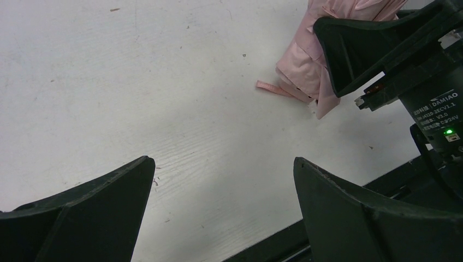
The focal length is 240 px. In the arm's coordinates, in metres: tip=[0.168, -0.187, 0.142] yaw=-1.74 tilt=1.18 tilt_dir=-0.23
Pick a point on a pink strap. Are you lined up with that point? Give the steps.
Pink strap: at (261, 84)
Where the gripper would land if it went straight down: (208, 180)
Gap right in the image ≈ 0.065 m
Gap up in the image ≈ 0.127 m
Image right, in the arm's axes = (cos(yaw), sin(yaw)) = (cos(-1.74), sin(-1.74)) = (-0.168, -0.986)
Image up, in the arm's axes = (-sin(yaw), cos(yaw)) = (0.986, -0.168)
Move = gap right × image right + gap up × image up = 0.065 × (-0.168, -0.986) + 0.127 × (0.986, -0.168) = (0.114, -0.085) m
New position = tip + move = (0.168, -0.187) + (0.114, -0.085) = (0.282, -0.272) m
Length of the move = √(0.114² + (-0.085)²) = 0.142 m
Lined up (within 0.02 m)? 0.142 ≥ 0.02, so no
